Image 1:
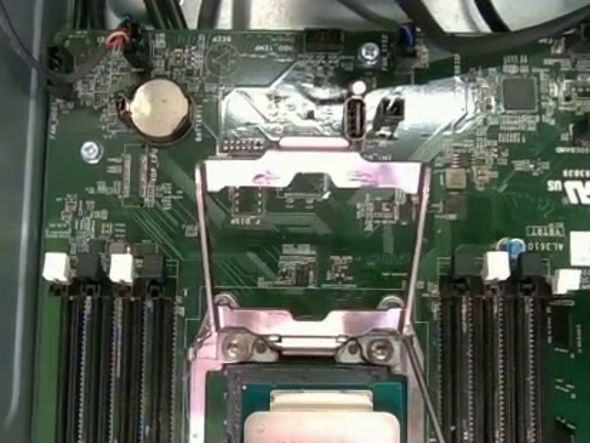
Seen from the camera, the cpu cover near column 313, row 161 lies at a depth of 146 millimeters.
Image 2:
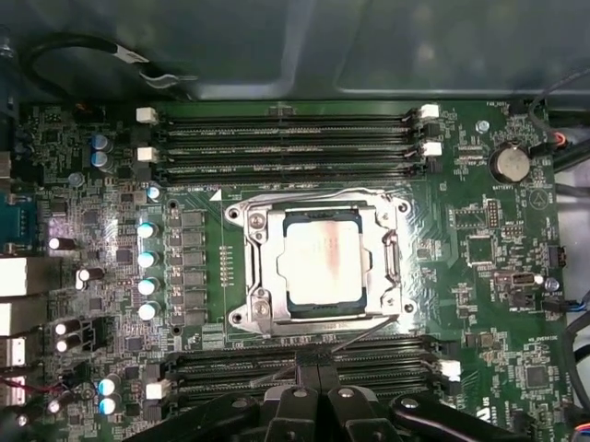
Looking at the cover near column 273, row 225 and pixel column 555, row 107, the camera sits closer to the cover near column 273, row 225.
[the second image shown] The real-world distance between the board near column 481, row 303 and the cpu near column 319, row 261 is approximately 98 millimeters.
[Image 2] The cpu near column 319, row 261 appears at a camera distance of 192 millimeters.
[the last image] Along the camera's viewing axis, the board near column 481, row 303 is 207 millimeters out.
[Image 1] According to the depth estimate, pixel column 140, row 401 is 183 millimeters from the camera.
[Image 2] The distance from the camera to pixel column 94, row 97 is 189 millimeters.
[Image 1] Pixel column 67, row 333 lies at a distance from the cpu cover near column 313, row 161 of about 102 millimeters.
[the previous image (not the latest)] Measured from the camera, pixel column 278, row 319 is 182 millimeters away.
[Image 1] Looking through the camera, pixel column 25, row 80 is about 185 millimeters away.
